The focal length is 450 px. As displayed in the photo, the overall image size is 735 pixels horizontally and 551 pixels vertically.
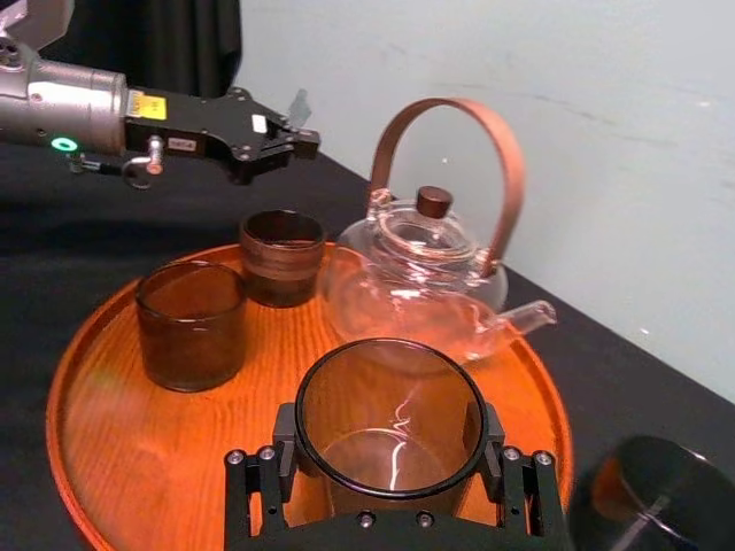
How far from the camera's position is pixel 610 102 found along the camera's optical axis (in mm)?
423

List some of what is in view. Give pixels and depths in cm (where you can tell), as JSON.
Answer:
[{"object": "tray", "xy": [103, 459], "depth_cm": 24.2}, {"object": "glass", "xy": [388, 427]}]

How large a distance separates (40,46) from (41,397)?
0.702ft

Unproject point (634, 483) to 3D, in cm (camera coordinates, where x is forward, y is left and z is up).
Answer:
(26.5, -15.7, -12.0)

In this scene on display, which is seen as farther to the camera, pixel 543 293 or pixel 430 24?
pixel 430 24

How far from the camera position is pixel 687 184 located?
39.0cm

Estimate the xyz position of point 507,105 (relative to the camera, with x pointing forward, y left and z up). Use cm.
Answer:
(50.5, -15.3, 19.9)

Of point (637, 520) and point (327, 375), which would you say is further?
point (637, 520)

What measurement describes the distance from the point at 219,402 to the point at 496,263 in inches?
7.99

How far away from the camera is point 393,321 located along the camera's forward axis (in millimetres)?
320

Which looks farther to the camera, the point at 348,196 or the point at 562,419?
the point at 348,196

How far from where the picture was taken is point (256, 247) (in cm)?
35.6

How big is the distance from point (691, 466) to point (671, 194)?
0.835 feet

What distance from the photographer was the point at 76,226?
1.463 ft

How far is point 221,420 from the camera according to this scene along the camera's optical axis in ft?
0.910

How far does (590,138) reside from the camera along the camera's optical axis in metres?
0.443

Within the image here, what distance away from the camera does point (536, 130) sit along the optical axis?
484mm

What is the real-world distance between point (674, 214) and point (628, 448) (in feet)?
0.828
